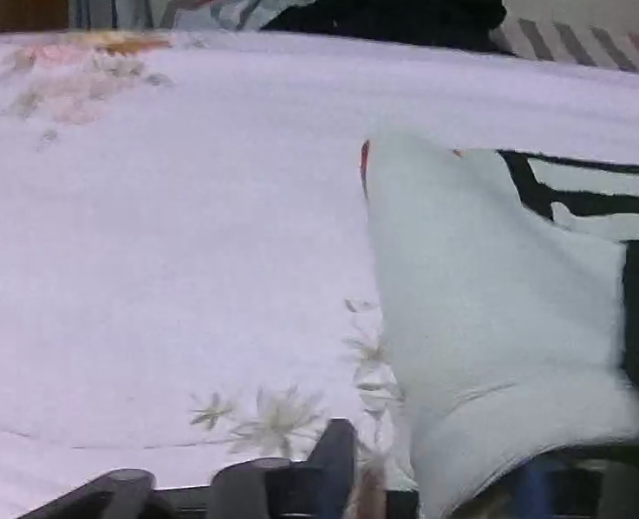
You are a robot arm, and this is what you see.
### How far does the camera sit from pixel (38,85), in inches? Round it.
17

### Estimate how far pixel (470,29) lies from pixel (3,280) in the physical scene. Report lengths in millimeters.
1136

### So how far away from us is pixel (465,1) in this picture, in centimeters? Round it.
122

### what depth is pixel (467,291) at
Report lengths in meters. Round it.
0.19

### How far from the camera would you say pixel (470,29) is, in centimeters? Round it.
120

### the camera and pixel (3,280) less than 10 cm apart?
Nope

